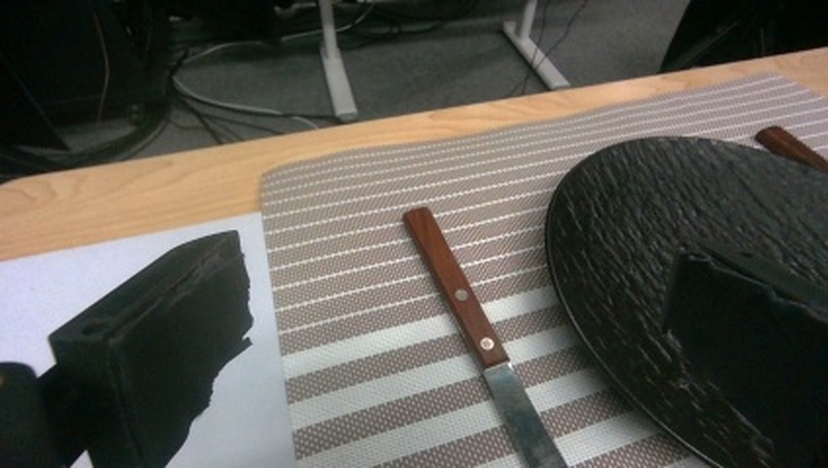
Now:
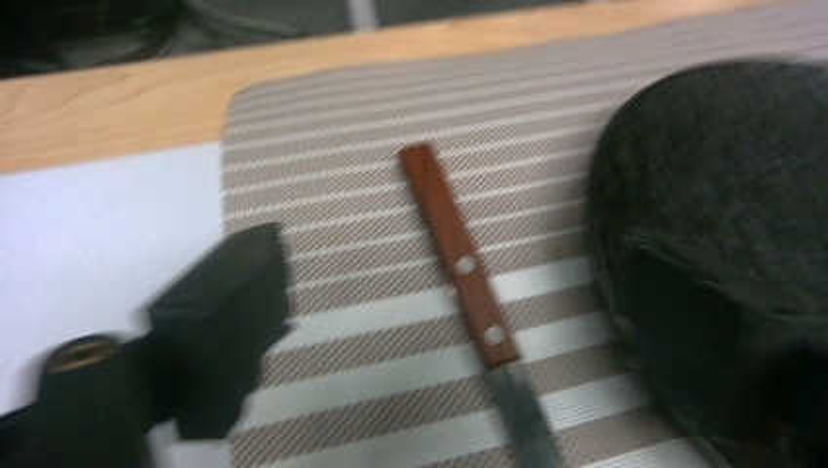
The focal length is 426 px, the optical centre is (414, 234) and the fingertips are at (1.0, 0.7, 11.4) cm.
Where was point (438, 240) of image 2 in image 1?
[438, 279]
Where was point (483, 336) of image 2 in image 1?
[479, 345]
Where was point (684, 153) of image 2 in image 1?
[612, 208]
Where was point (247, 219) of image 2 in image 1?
[288, 270]
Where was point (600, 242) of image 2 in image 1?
[555, 275]
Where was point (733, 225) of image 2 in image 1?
[653, 256]
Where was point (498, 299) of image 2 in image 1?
[488, 319]
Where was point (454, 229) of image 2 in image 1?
[451, 268]
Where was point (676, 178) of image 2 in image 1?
[607, 226]
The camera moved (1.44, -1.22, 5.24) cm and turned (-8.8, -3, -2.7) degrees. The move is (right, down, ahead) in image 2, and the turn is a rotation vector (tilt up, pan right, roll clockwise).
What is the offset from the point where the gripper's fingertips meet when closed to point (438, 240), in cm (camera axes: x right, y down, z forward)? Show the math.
Match in image 1: (438, 279)
Lens distortion: small
With the camera's turn undone = (438, 279) rotated by (8.8, 3, 2.7) degrees = (460, 215)
Parallax in y = 215 − 240 = -25 px
Pixels from centre = 215 − 234 = -19 px
Depth = (focal length × move down − pixels from centre × move ahead) / parallax = (426 × (-1.22) − (-19) × 5.24) / (-25) = (-519.72 − (-99.56)) / (-25) = -420.16 / (-25) = 16.8 cm
Right of the camera = (x − centre x) × depth / focal length = (438 − 414) × 16.8 / 426 = 0.9 cm
Down from the camera = (y − centre y) × depth / focal length = (240 − 234) × 16.8 / 426 = 0.2 cm
From the fingertips = (right, down, depth) − fingertips = (0.9, 0.2, 16.8) − (1.0, 0.7, 11.4) = (-0.1, -0.5, 5.4) cm
Between the fingers? no
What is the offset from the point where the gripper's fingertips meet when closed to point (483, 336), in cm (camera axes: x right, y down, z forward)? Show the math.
Match in image 1: (479, 345)
Lens distortion: small
With the camera's turn undone = (479, 345) rotated by (8.8, 3, 2.7) degrees = (496, 281)
Parallax in y = 281 − 336 = -55 px
Pixels from centre = 281 − 234 = 47 px
Depth = (focal length × move down − pixels from centre × move ahead) / parallax = (426 × (-1.22) − 47 × 5.24) / (-55) = (-519.72 − 246.28) / (-55) = -766 / (-55) = 13.9 cm
Right of the camera = (x − centre x) × depth / focal length = (483 − 414) × 13.9 / 426 = 2.3 cm
Down from the camera = (y − centre y) × depth / focal length = (336 − 234) × 13.9 / 426 = 3.3 cm
From the fingertips = (right, down, depth) − fingertips = (2.3, 3.3, 13.9) − (1.0, 0.7, 11.4) = (1.3, 2.6, 2.5) cm
Between the fingers? no
